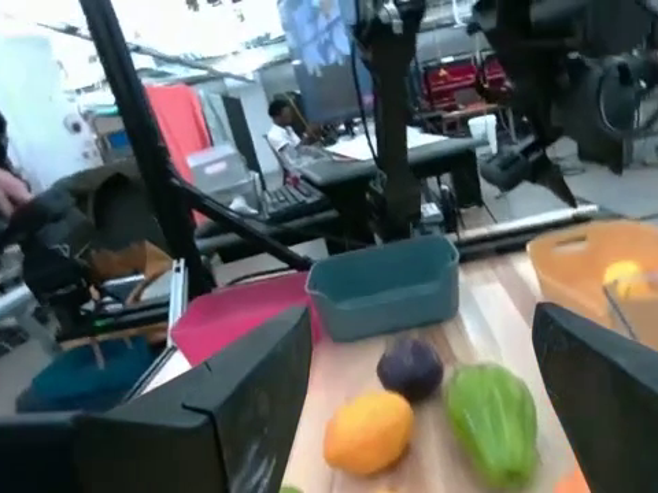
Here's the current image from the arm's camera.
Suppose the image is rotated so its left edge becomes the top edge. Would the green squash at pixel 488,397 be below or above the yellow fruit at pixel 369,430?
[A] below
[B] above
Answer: A
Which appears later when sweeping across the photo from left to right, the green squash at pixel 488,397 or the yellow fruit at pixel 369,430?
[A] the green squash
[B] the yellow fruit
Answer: A
